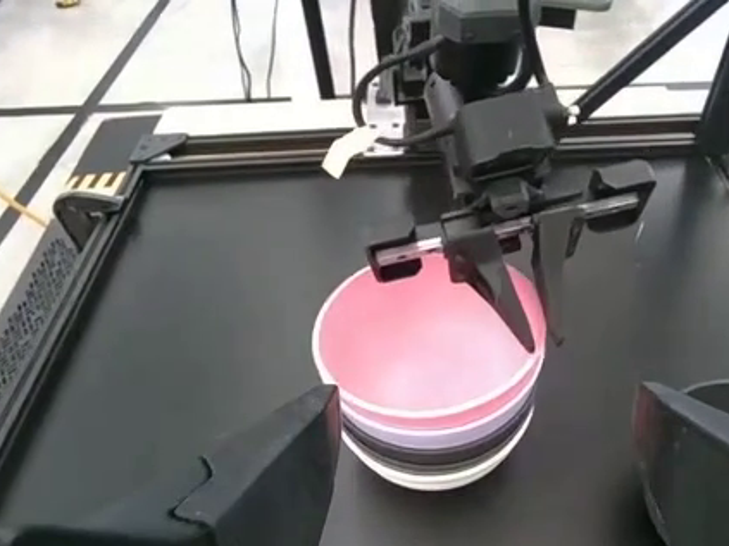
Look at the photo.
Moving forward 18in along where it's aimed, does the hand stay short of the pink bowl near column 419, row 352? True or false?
False
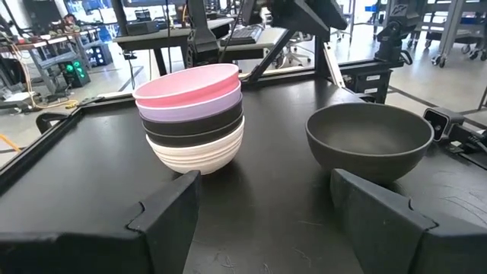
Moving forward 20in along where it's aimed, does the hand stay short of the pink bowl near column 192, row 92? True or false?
False
